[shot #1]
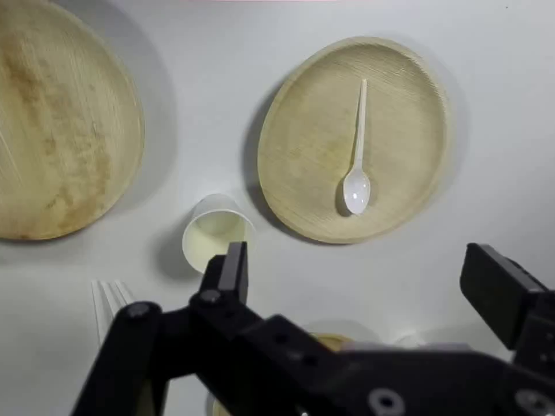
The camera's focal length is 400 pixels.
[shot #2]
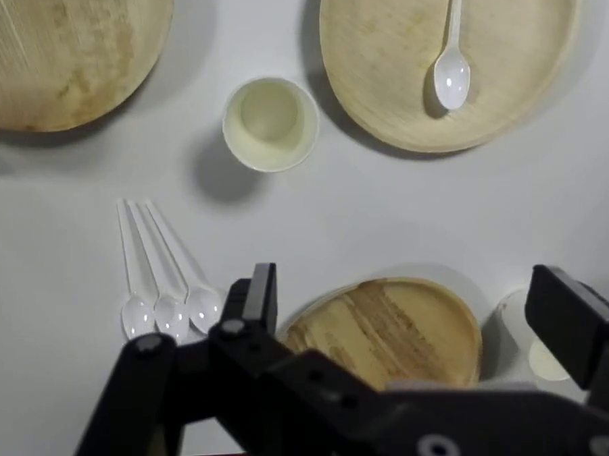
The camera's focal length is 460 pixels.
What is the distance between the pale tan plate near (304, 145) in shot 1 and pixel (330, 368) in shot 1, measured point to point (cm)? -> The direct distance between the pale tan plate near (304, 145) in shot 1 and pixel (330, 368) in shot 1 works out to 41.5cm.
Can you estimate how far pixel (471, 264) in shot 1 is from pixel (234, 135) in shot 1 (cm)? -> The segment joining pixel (234, 135) in shot 1 and pixel (471, 264) in shot 1 has a length of 35.5cm.
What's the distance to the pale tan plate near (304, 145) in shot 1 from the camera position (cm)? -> From where the picture was taken, the pale tan plate near (304, 145) in shot 1 is about 48.1cm away.
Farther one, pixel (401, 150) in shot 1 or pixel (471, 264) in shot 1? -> Looking at pixel (401, 150) in shot 1 and pixel (471, 264) in shot 1, the one further back is pixel (401, 150) in shot 1.
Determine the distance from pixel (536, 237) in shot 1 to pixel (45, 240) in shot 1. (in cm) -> Straight-line distance, pixel (536, 237) in shot 1 to pixel (45, 240) in shot 1: 68.2cm.
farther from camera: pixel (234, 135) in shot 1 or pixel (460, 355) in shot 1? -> Comparing pixel (234, 135) in shot 1 with pixel (460, 355) in shot 1, the object at greater depth is pixel (234, 135) in shot 1.
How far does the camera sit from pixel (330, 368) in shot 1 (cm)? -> Pixel (330, 368) in shot 1 has a depth from the camera of 8.1cm.
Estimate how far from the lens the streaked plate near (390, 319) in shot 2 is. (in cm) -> From the lens, the streaked plate near (390, 319) in shot 2 is about 54.6cm away.
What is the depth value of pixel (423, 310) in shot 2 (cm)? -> Pixel (423, 310) in shot 2 has a depth from the camera of 54.5cm.
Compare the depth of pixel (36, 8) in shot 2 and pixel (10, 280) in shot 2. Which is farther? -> Of the two, pixel (36, 8) in shot 2 and pixel (10, 280) in shot 2, the farther is pixel (10, 280) in shot 2.
